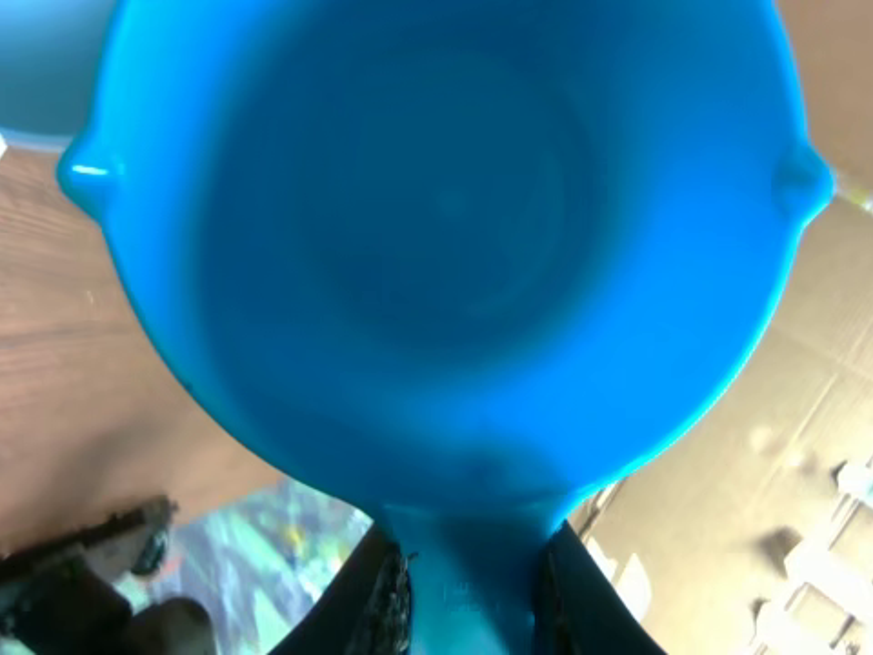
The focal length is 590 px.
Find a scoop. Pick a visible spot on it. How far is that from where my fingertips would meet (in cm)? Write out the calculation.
Where the fingertips would meet: at (476, 538), depth: about 9.5 cm
Scoop: at (453, 208), depth: about 11.3 cm
Ahead = object depth - fingertip depth = 11.3 - 9.5 = 1.8 cm
Right of the fingertips: about -0.5 cm
Down from the fingertips: about -5.7 cm
Distance = sqrt(ahead^2 + right^2 + down^2) = sqrt(1.8^2 + (-0.5)^2 + (-5.7)^2) = 6.0 cm
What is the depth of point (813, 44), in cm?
58.8
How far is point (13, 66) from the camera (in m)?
0.218
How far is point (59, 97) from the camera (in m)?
0.222
